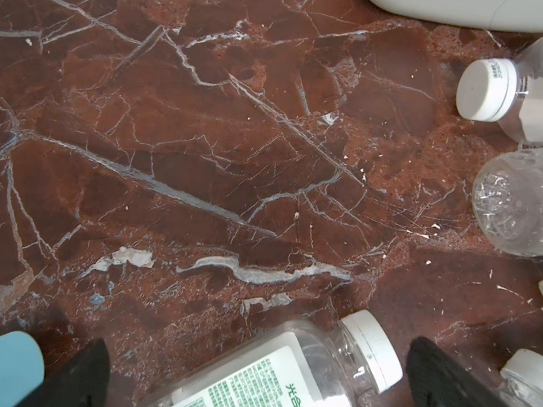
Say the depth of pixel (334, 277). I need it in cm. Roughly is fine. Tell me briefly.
22 cm from the camera.
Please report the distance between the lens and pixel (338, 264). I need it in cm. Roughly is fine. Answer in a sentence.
The depth is 22 cm.
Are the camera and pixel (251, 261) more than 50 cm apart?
No
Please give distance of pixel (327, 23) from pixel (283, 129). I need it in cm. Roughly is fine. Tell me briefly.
About 10 cm, straight-line.
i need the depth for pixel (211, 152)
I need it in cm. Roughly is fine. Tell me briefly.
Looks like 24 cm.
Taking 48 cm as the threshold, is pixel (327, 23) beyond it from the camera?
No
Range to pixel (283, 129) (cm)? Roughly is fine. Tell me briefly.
24 cm or so.
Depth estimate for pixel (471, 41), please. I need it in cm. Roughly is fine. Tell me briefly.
About 26 cm.
